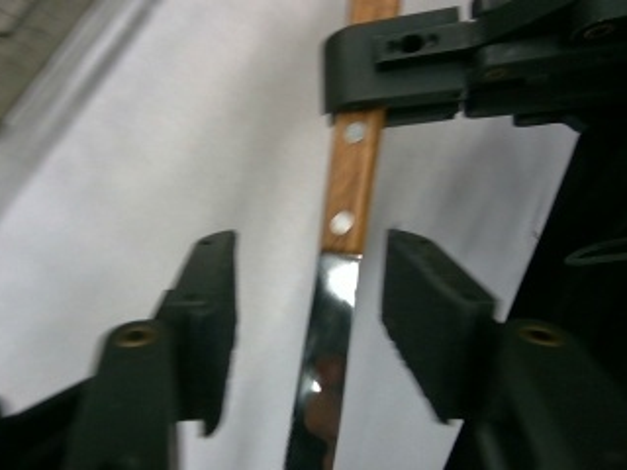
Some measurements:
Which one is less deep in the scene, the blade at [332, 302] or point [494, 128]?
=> It's the blade at [332, 302].
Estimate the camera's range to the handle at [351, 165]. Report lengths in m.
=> About 0.127 meters.
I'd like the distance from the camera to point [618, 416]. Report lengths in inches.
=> About 2.2 inches from the camera.
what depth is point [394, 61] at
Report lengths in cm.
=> Close to 11.8 centimeters.
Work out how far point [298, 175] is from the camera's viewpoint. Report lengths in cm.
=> Somewhere near 19.9 centimeters.
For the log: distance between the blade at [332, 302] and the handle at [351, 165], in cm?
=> ~4.4 centimeters
